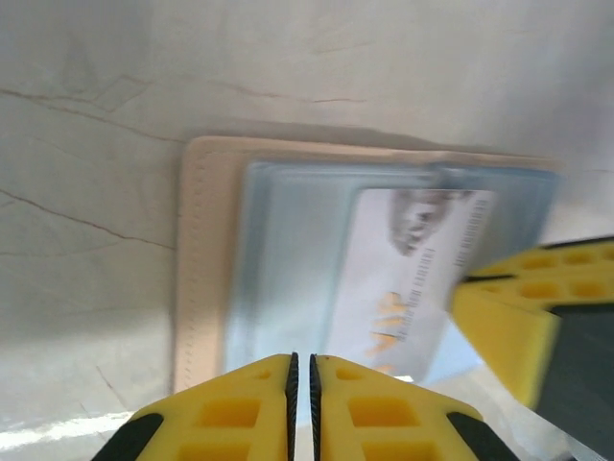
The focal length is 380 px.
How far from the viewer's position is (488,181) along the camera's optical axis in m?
0.135

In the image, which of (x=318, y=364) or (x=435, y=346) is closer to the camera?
(x=318, y=364)

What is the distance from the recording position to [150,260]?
0.304 ft

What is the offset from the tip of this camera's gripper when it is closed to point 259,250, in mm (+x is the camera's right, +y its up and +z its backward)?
(-12, 30, -8)

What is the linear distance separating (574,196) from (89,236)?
209 mm

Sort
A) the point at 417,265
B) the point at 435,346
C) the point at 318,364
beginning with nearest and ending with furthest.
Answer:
the point at 318,364
the point at 417,265
the point at 435,346

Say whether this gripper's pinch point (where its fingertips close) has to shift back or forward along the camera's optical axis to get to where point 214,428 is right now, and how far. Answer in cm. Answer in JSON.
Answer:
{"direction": "back", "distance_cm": 3.5}

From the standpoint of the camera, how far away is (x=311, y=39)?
0.296ft

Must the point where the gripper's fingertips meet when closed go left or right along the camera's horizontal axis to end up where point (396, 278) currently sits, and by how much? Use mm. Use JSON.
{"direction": "right", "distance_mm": 31}

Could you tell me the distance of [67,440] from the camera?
0.334 feet

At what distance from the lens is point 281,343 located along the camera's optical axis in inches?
4.49

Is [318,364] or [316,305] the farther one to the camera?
[316,305]

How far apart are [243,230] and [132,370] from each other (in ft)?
0.163

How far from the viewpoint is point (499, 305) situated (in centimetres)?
11.9

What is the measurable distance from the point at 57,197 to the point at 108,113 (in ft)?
0.067

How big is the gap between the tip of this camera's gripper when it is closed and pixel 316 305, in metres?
0.025

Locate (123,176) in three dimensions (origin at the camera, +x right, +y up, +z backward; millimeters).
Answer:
(-39, 12, -82)

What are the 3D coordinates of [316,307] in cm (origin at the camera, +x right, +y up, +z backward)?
(0.4, -2.3, -11.5)

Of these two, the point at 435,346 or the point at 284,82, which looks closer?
the point at 284,82

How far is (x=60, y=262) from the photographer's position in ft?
0.272

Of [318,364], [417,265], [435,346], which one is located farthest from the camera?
[435,346]

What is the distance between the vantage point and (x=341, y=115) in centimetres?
10.3

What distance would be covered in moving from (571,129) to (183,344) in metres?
0.176

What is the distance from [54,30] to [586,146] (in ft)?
0.669

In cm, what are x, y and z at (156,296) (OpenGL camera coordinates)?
(-3.8, -1.7, -9.8)

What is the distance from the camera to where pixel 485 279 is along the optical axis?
13.5cm

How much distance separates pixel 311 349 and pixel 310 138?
0.215 feet
